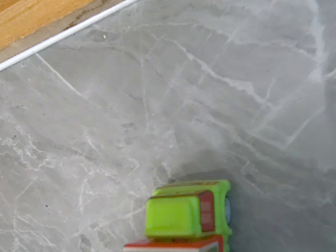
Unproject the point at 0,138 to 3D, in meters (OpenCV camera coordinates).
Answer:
(-0.099, 0.008, 0.180)

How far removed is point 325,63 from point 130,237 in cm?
10.4

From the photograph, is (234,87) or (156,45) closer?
(234,87)

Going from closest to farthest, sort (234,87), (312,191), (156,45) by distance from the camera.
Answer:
(312,191)
(234,87)
(156,45)

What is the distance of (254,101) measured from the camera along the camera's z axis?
11.9 centimetres

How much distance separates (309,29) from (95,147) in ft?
0.349

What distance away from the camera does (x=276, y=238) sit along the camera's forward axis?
0.345ft

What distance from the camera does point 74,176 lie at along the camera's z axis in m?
0.151

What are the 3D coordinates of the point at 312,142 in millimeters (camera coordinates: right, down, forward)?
(53, 6, 106)

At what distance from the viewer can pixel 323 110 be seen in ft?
0.350

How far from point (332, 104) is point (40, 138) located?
0.143m

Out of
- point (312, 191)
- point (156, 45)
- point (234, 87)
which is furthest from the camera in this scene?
point (156, 45)

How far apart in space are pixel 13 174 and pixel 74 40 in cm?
7.8

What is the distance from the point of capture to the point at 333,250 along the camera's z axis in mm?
97

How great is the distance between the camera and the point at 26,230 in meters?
0.158

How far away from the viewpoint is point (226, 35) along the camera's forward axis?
5.09 inches

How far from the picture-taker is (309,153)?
0.348 ft

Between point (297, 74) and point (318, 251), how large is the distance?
6.1 cm

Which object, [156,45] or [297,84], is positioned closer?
[297,84]

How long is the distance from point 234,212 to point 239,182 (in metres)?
0.011

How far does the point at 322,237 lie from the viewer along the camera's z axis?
99mm

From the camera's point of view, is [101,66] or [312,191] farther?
[101,66]

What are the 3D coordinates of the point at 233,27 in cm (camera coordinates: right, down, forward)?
(2.8, -3.9, 12.9)
